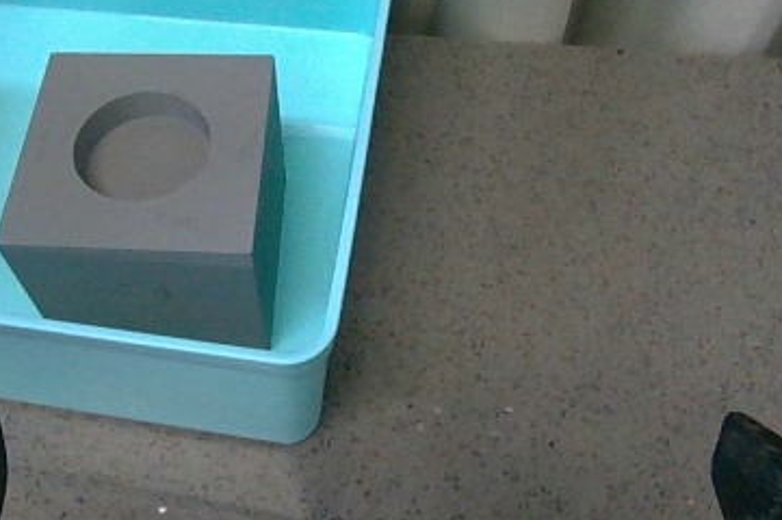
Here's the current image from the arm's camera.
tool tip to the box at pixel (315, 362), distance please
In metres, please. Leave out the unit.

0.147

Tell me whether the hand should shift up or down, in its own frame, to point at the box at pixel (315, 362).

down

